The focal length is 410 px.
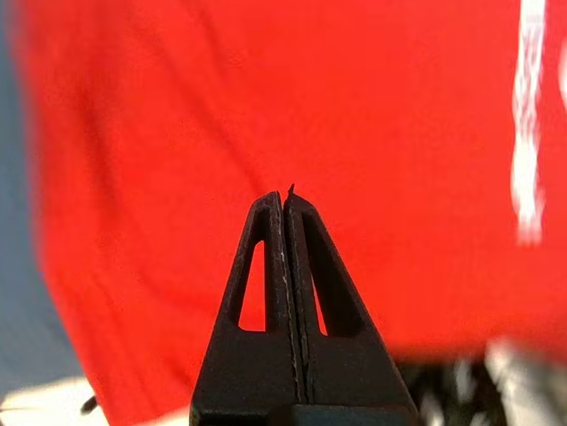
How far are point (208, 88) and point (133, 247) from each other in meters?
0.08

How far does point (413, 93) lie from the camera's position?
7.88 inches

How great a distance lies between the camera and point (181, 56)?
0.578 feet

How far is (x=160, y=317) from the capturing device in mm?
201

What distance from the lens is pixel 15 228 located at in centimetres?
17.5

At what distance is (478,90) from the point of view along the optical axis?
0.672ft

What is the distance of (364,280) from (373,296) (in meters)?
0.01

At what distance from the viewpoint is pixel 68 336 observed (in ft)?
0.65

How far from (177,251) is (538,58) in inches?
7.63

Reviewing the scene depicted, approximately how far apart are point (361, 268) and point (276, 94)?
0.10 meters

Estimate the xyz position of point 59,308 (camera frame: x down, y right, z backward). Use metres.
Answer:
(0.047, -0.110, -0.190)

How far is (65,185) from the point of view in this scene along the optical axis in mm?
176

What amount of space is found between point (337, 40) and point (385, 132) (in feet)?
0.16

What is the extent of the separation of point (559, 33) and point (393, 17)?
0.08 metres

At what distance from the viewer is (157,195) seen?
187 mm

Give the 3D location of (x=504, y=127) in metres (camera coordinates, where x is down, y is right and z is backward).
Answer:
(-0.042, 0.108, -0.212)

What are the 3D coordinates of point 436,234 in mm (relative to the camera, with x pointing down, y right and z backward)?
(11, 79, -222)

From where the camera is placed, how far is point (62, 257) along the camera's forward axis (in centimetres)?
18.3
